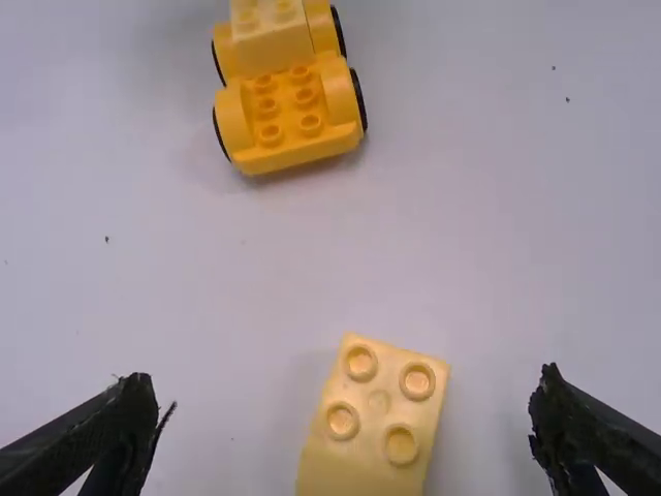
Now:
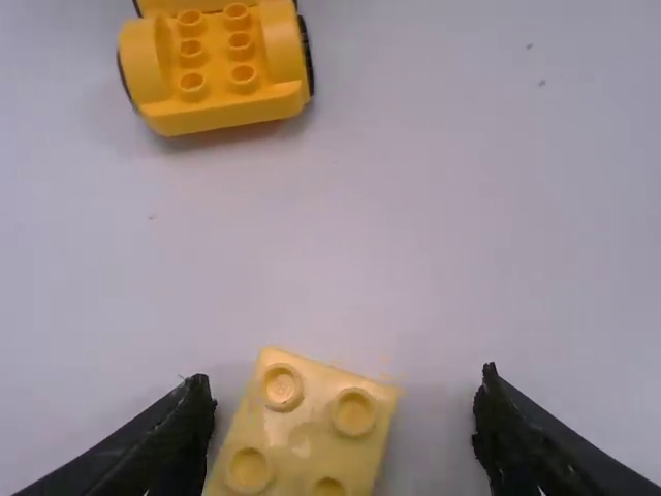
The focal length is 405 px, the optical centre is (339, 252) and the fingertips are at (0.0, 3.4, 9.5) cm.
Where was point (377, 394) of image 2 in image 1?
[435, 365]
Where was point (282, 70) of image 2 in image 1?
[340, 115]
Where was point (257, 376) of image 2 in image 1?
[341, 354]
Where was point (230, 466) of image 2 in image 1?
[325, 419]
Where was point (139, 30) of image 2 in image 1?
[229, 94]
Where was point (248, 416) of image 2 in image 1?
[335, 384]
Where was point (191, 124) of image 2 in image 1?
[271, 164]
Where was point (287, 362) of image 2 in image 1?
[364, 343]
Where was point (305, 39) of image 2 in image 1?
[357, 87]
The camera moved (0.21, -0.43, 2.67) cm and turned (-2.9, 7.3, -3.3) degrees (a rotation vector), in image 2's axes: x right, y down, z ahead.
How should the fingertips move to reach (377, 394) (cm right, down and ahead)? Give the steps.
Match in image 1: (435, 365)
Lens distortion: small
Without the rotation = (435, 365) rotated by (2.9, -7.3, 3.3) degrees = (375, 345)
Disparity in y = 345 - 394 = -49 px
Pixels from centre = 345 - 252 = 93 px
Depth = (focal length * move down - pixels from centre * move ahead) / disparity = (405 * (-0.43) - 93 * 2.67) / (-49) = (-174.15 - 248.31) / (-49) = -422.46 / (-49) = 8.6 cm
Right of the camera = (x - centre x) * depth / focal length = (377 - 339) * 8.6 / 405 = 0.8 cm
Down from the camera = (y - centre y) * depth / focal length = (394 - 252) * 8.6 / 405 = 3.0 cm
Offset = (right, down, depth) - fingertips = (0.8, 3.0, 8.6) - (0.0, 3.4, 9.5) = (0.8, -0.4, -0.9) cm
Would the fingertips close on that exact spot? yes
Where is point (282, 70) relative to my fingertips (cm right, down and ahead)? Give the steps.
Match in image 1: (340, 115)
Lens distortion: small
Without the rotation = (340, 115) rotated by (2.9, -7.3, 3.3) degrees = (296, 90)
Disparity in y = 90 - 70 = 20 px
Pixels from centre = 90 - 252 = -162 px
Depth = (focal length * move down - pixels from centre * move ahead) / disparity = (405 * (-0.43) - (-162) * 2.67) / 20 = (-174.15 - (-432.54)) / 20 = 258.39 / 20 = 12.9 cm
Right of the camera = (x - centre x) * depth / focal length = (282 - 339) * 12.9 / 405 = -1.8 cm
Down from the camera = (y - centre y) * depth / focal length = (70 - 252) * 12.9 / 405 = -5.8 cm
Offset = (right, down, depth) - fingertips = (-1.8, -5.8, 12.9) - (0.0, 3.4, 9.5) = (-1.8, -9.2, 3.4) cm
Would the fingertips close on that exact spot? no
